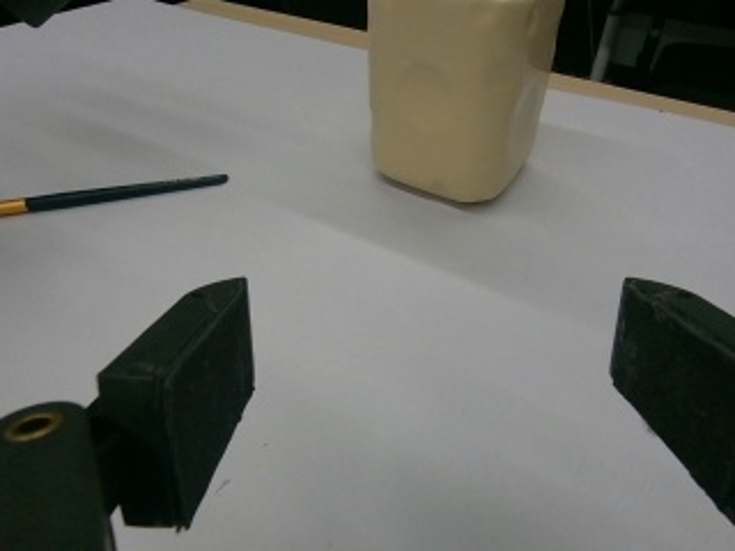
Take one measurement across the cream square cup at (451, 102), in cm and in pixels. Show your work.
Real size ~ 9.5 cm
Edge pixels: (370, 102), (543, 102)
Size in the image = 543 - 370 = 173 px
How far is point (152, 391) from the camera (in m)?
0.063
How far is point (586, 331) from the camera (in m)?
0.221
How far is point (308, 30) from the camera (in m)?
0.574
